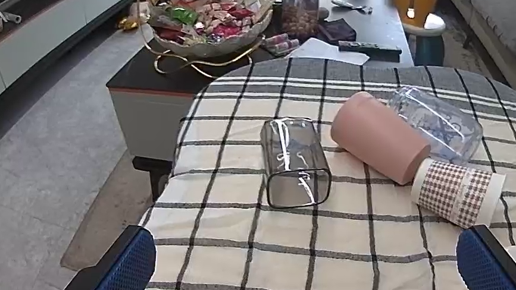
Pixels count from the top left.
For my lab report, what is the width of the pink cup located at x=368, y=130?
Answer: 6.7 centimeters
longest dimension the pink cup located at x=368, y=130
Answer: 11.2 centimeters
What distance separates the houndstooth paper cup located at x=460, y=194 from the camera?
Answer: 34.4 centimeters
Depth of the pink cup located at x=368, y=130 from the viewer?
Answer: 41.6 centimeters
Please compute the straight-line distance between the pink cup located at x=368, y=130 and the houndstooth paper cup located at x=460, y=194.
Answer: 12.9 centimeters
